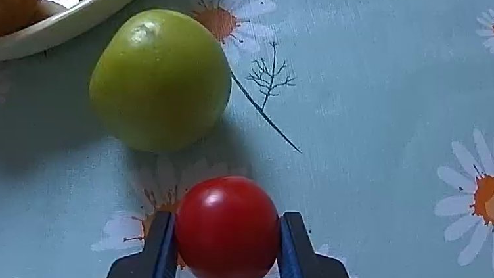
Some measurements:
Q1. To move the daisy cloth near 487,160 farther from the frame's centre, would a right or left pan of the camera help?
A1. Left.

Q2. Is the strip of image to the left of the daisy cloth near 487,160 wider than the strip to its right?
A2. Yes.

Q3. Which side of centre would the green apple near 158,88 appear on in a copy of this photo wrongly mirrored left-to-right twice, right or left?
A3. Left.

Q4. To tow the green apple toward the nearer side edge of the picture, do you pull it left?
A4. Yes.

